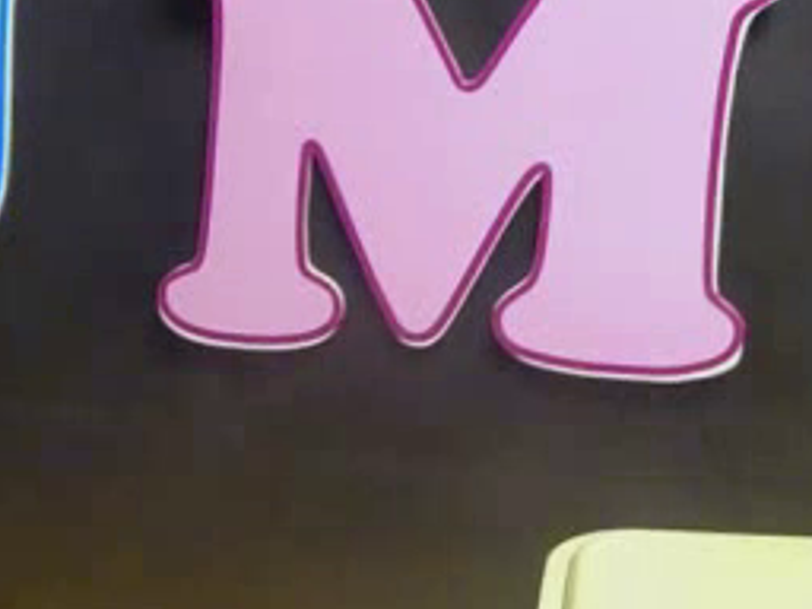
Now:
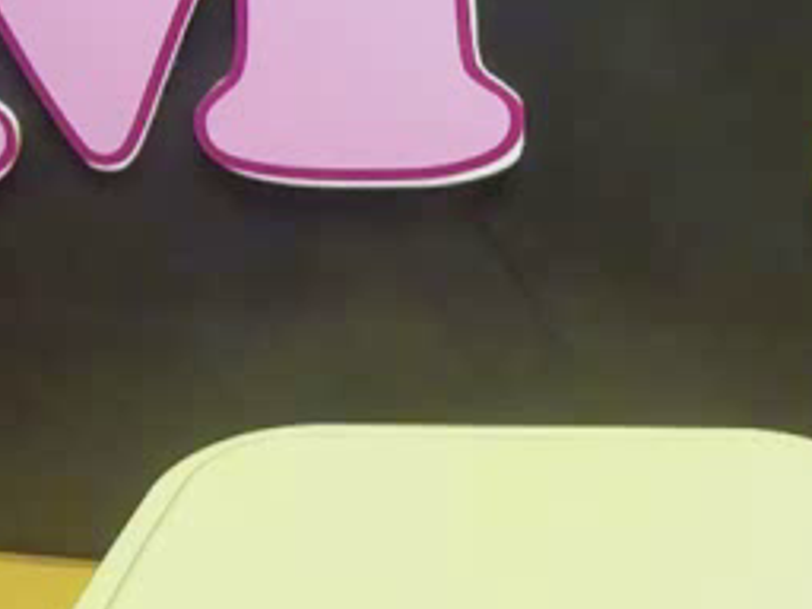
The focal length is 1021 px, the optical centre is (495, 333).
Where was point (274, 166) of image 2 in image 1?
[549, 356]
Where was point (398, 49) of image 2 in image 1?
[658, 276]
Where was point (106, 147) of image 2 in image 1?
[416, 327]
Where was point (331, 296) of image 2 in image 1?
[573, 459]
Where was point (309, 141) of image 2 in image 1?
[579, 339]
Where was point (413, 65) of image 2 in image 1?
[668, 289]
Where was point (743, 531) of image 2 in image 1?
out of view
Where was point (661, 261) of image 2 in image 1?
out of view
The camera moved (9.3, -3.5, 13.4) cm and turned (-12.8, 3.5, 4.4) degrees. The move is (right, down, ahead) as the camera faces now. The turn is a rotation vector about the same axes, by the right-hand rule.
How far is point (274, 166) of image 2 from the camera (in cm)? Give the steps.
Match in image 1: (549, 356)
Lens distortion: too large to triangulate
Depth by eye ~ 45.6 cm
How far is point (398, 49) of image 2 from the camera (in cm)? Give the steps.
Match in image 1: (658, 276)
Lens distortion: too large to triangulate
Depth by eye ~ 42.9 cm
